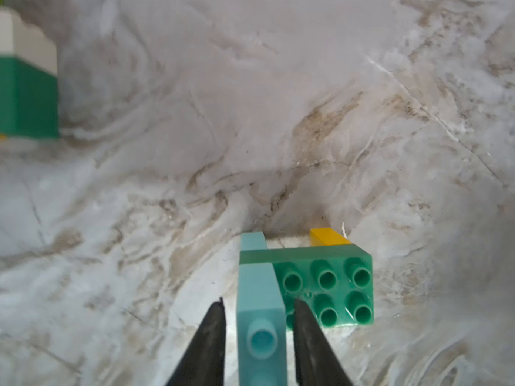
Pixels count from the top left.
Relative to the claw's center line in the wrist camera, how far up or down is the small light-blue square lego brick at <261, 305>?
1.8 cm up
